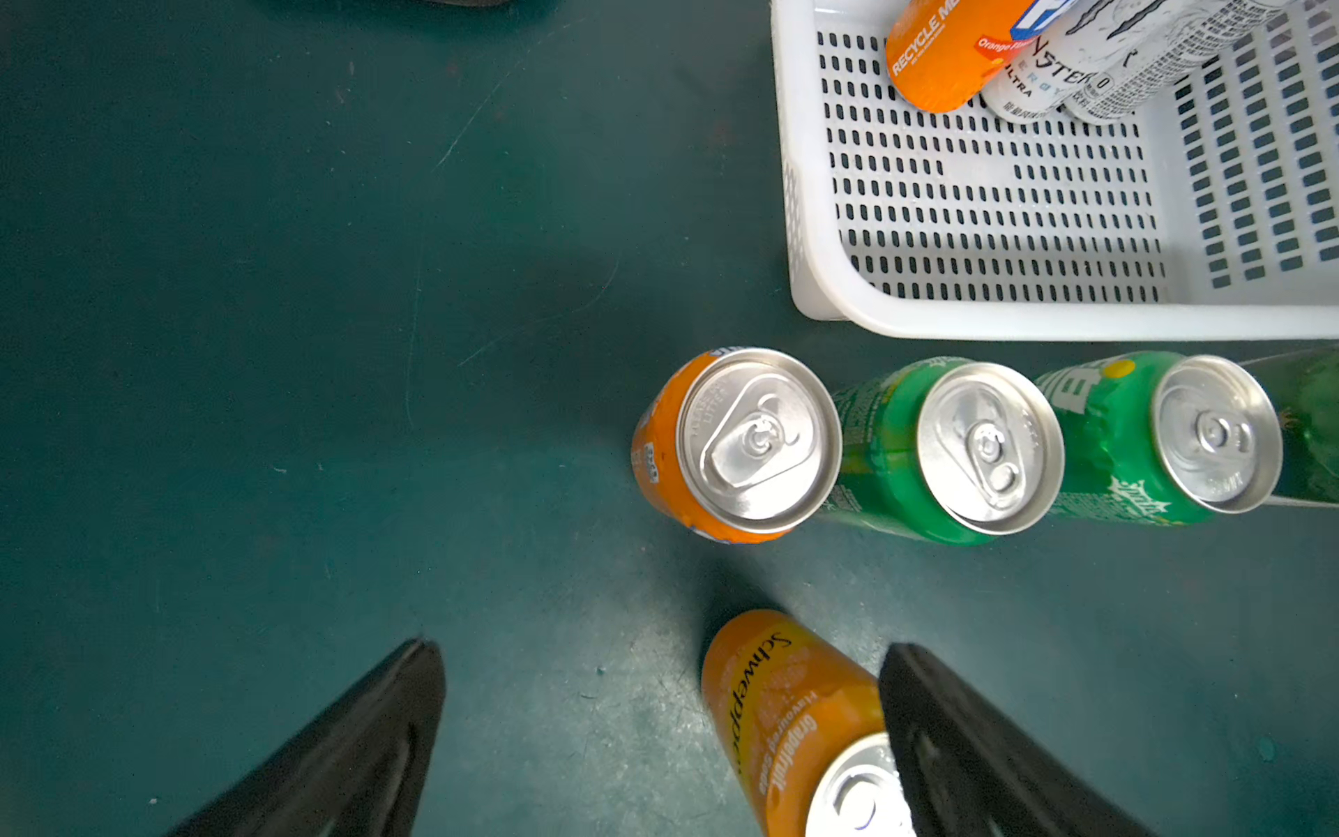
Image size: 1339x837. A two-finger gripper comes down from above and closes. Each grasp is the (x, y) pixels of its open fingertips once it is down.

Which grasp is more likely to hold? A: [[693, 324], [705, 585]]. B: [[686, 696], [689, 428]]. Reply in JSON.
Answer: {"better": "A", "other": "finger_hits_object"}

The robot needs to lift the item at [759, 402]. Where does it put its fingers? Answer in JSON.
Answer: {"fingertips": [[704, 334], [751, 566]]}

